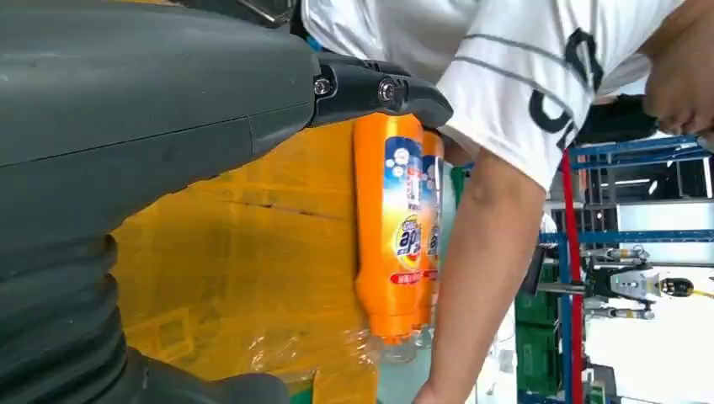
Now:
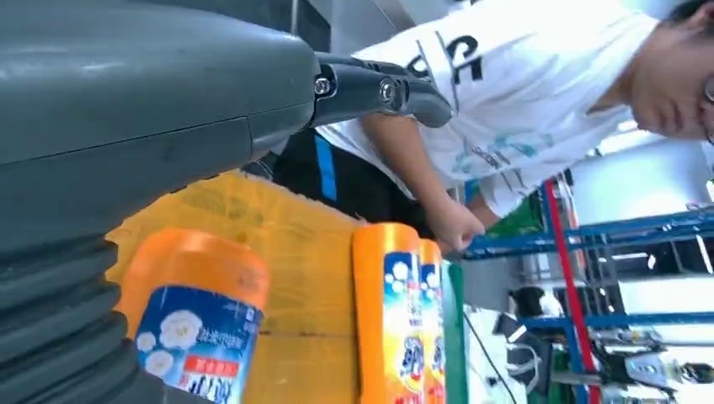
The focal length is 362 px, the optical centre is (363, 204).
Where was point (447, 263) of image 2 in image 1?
[449, 165]
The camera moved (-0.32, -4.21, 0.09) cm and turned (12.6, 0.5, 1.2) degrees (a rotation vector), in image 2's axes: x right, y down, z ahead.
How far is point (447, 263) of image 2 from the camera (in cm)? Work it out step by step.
Same point in image 1: (449, 165)
Lens distortion: small
Corrected for the turn = (449, 165) rotated by (-12.6, -0.5, -1.2) degrees = (446, 243)
Parallax in y = 243 - 263 = -20 px
Pixels from centre = 243 - 204 = 39 px
Depth = (focal length × move down - pixels from centre × move ahead) / parallax = (362 × (-4.21) - 39 × 0.09) / (-20) = (-1524.02 - 3.51) / (-20) = -1527.53 / (-20) = 76.4 cm
